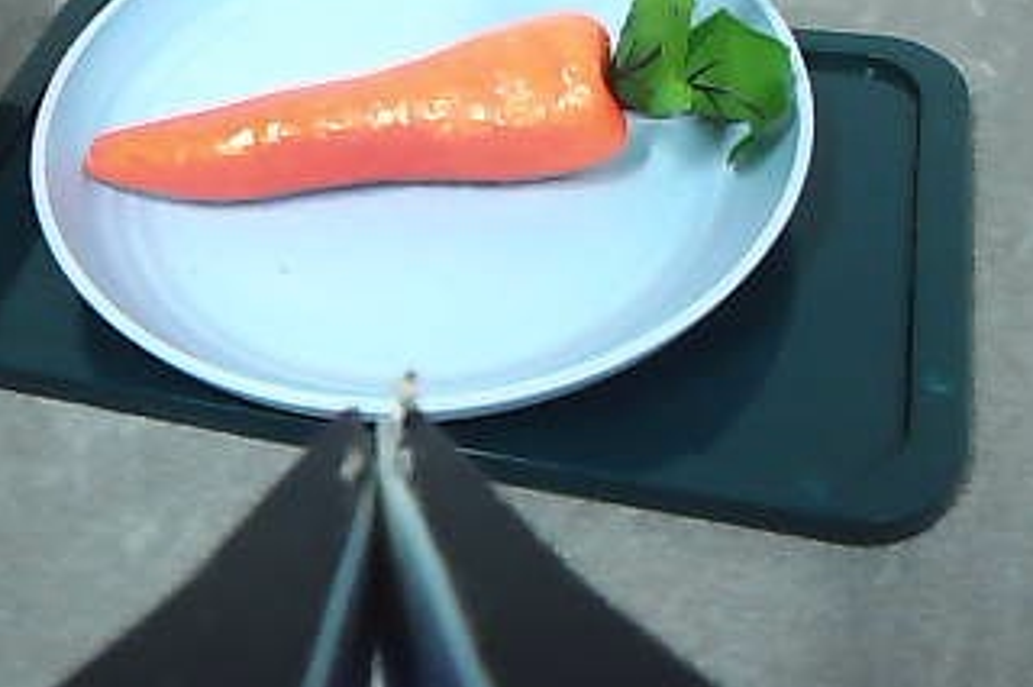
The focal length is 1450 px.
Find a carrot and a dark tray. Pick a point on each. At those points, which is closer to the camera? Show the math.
Carrot: at (514, 104), depth: about 35.7 cm
Dark tray: at (808, 411), depth: about 32.4 cm
Compare the depths: 32.4 < 35.7
Answer: dark tray
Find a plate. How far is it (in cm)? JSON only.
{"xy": [521, 291], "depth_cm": 35.1}
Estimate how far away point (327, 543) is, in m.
0.101
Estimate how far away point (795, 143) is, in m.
0.348
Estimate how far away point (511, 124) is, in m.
0.357
